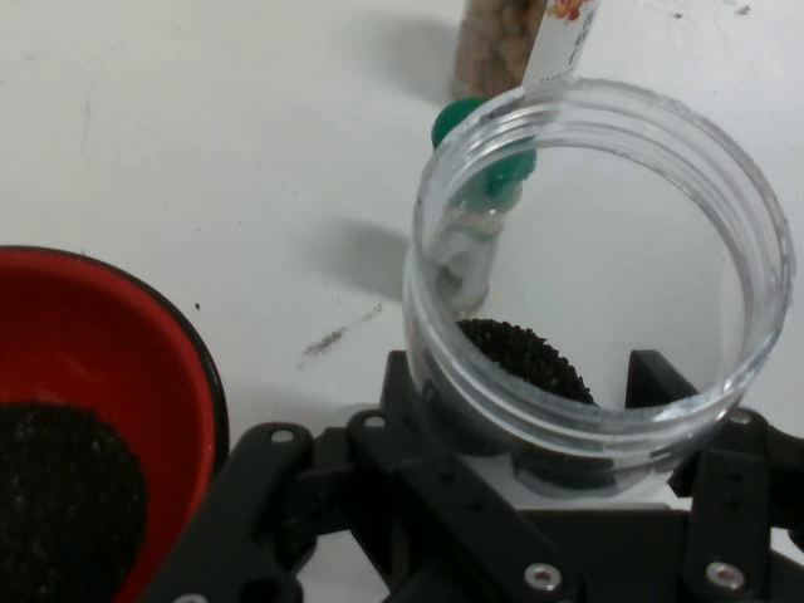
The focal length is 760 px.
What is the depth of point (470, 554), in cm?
9.7
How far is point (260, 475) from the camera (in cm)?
12.6
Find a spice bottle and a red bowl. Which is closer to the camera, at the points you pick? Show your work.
Spice bottle: at (515, 43), depth ~ 35.8 cm
Red bowl: at (93, 339), depth ~ 27.9 cm
Depths: 27.9 < 35.8
Answer: red bowl
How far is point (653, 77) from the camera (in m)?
0.438
